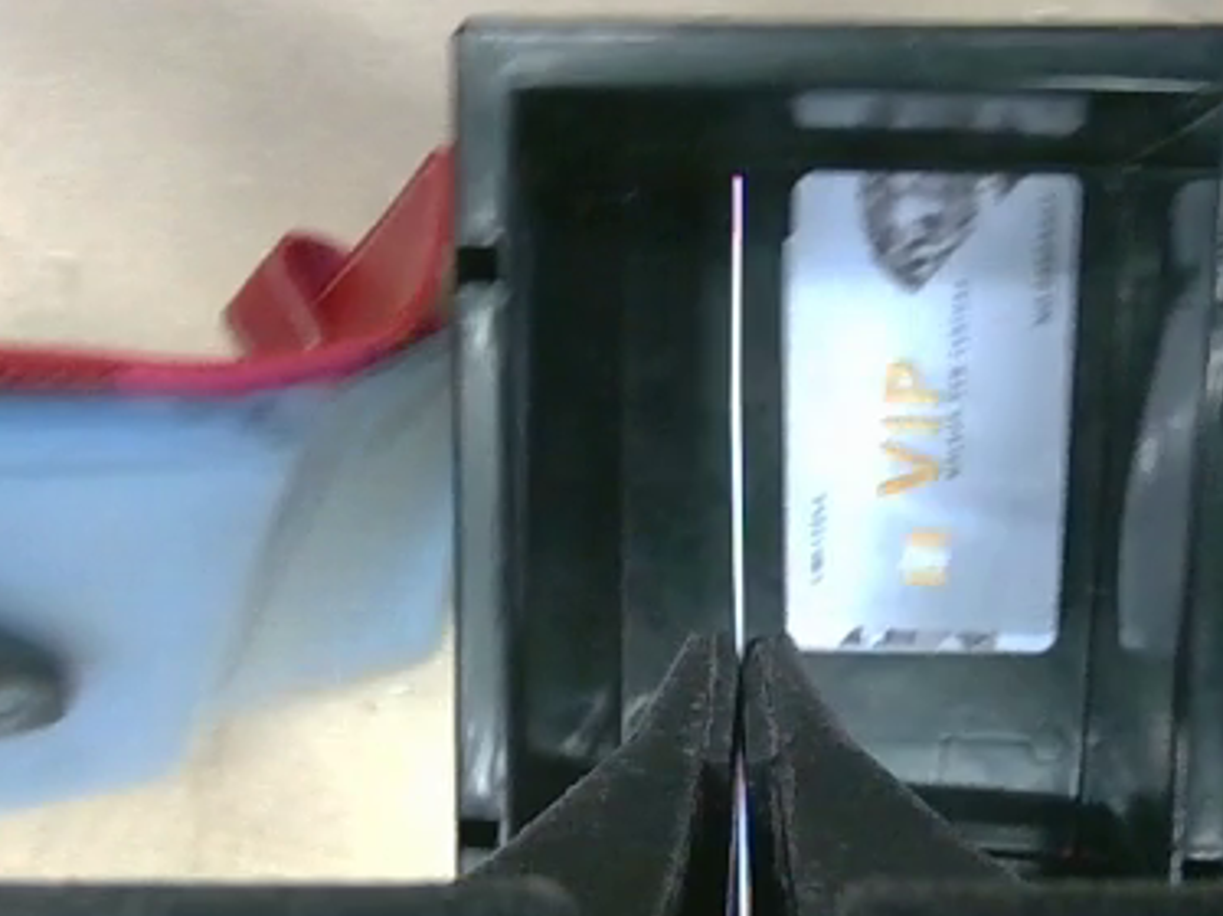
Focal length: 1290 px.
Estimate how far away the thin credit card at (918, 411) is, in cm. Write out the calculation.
Real span ≈ 5.5 cm
Endpoints: (786, 409), (1067, 415)
Span in the image = sqrt((1067 - 786)^2 + (415 - 409)^2) = 281 px
Depth = focal length * real span / span in the image = 1290 * 5.5 / 281 = 25.2 cm
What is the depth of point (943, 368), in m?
0.25
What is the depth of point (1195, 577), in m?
0.20
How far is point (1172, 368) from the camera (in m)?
0.20
